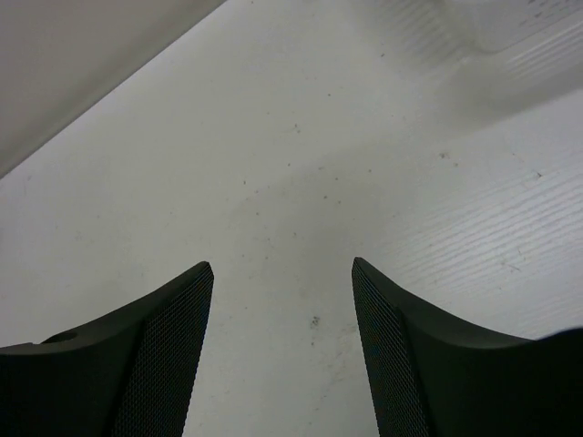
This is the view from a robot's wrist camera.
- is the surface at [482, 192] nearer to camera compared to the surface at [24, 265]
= yep
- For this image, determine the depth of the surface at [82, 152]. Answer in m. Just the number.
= 0.532
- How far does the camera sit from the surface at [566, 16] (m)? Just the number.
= 0.265
